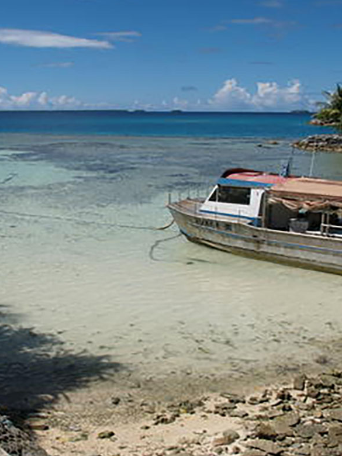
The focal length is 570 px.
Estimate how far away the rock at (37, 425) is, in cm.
724.6
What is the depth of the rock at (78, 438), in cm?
696.7
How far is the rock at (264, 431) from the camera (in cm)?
683.6
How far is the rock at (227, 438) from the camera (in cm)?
677.3
